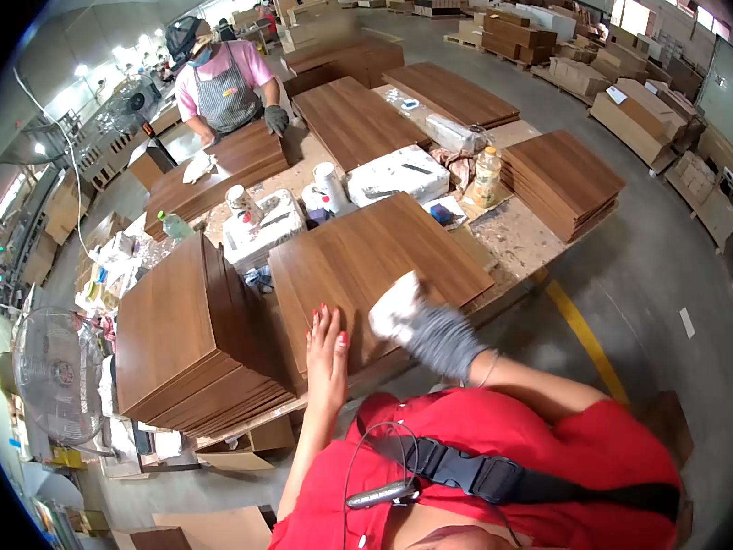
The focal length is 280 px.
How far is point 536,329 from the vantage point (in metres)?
1.441

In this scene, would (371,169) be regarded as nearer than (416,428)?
No

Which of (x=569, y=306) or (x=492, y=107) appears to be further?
(x=569, y=306)

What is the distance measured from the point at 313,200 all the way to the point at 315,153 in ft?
0.996

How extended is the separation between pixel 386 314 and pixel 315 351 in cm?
13.3

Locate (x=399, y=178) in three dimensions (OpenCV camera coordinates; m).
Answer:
(0.097, -0.290, 0.809)

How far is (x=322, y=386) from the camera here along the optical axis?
1.298ft

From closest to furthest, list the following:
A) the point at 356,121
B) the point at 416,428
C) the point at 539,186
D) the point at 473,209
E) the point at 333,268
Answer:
the point at 416,428, the point at 333,268, the point at 539,186, the point at 473,209, the point at 356,121

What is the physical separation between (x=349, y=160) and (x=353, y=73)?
1535 mm

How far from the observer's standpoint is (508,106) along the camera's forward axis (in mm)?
1083

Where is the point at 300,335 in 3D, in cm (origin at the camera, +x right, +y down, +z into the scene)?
(-12.5, 11.2, 51.2)

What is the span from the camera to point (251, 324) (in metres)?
0.634

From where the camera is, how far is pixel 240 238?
0.819m

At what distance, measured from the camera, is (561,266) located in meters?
1.566

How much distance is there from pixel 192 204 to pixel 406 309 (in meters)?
1.032

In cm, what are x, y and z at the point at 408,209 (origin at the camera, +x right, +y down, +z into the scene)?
(9.1, -14.6, 61.0)

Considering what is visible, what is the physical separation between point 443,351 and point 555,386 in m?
0.183

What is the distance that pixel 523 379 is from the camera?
0.338m

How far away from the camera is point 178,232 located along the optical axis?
94.9 cm

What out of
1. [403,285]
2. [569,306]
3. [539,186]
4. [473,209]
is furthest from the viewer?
[569,306]

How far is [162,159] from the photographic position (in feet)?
5.732

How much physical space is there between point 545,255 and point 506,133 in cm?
62.0
